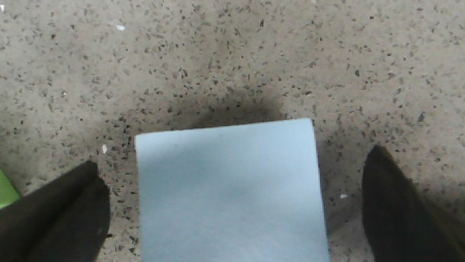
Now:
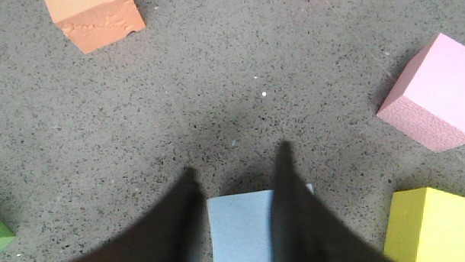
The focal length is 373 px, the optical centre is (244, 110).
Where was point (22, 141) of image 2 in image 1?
[53, 36]
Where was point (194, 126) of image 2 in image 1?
[358, 72]
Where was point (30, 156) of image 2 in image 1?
[66, 64]
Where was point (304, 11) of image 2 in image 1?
out of view
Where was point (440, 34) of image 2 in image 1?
out of view
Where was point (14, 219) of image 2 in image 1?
[24, 169]
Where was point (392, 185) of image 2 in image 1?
out of view
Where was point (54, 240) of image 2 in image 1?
hidden
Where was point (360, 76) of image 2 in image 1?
out of view
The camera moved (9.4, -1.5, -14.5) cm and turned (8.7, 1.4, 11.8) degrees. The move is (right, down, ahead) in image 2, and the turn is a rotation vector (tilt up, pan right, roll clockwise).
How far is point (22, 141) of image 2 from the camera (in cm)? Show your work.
Same point in image 1: (53, 36)
Lens distortion: small
Without the rotation = (53, 36) rotated by (-8.7, -1.4, -11.8) degrees = (38, 134)
Shift in x = 38 - 22 = 16 px
Pixels from centre = 38 - 244 = -206 px
Depth = (focal length × move right - pixels from centre × move ahead) / shift = (373 × 9.4 - (-206) × (-14.5)) / 16 = (3506.2 - 2987) / 16 = 519.2 / 16 = 32.5 cm
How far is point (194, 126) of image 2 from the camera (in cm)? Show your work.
Same point in image 1: (358, 72)
Lens distortion: small
Without the rotation = (358, 72) rotated by (-8.7, -1.4, -11.8) degrees = (343, 107)
Shift in x = 343 - 194 = 149 px
Pixels from centre = 343 - 244 = 99 px
Depth = (focal length × move right - pixels from centre × move ahead) / shift = (373 × 9.4 - 99 × (-14.5)) / 149 = (3506.2 - (-1435.5)) / 149 = 4941.7 / 149 = 33.2 cm
